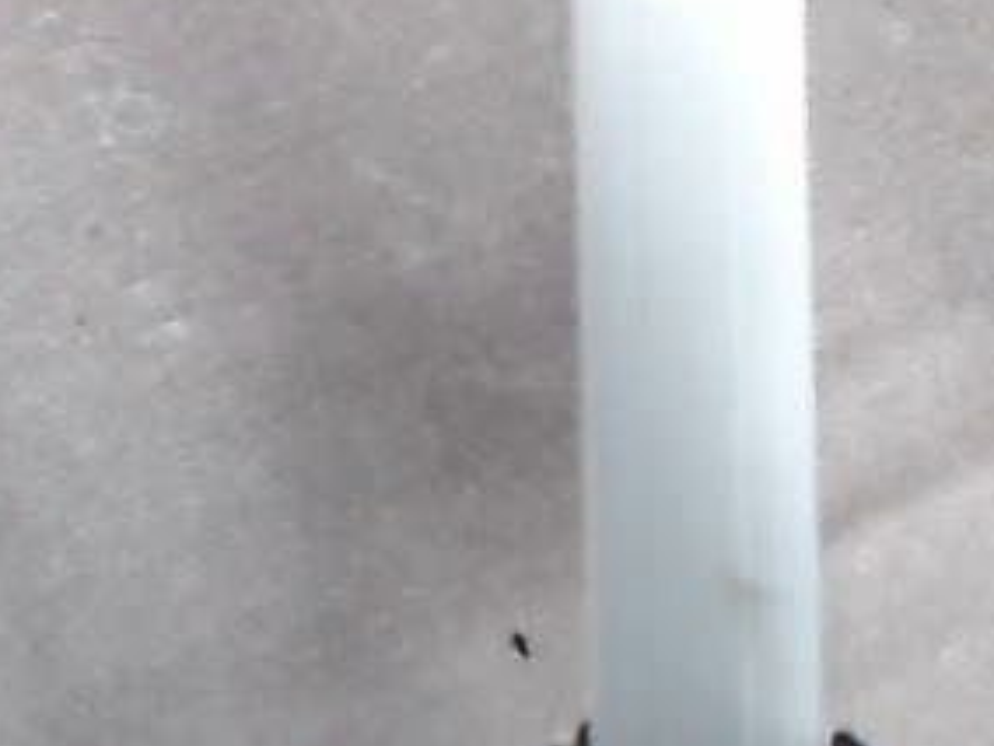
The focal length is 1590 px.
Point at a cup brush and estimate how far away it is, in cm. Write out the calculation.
Location: (691, 257)
Edge pixels: (584, 468), (818, 462)
Span in the image = sqrt((818 - 584)^2 + (468 - 462)^2) = 234 px
Physical span ≈ 1.7 cm
Distance = focal length * physical span / span in the image = 1590 * 1.7 / 234 = 11.6 cm
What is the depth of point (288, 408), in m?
0.32
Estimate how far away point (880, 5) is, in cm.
35.8
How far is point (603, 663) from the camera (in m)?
0.12
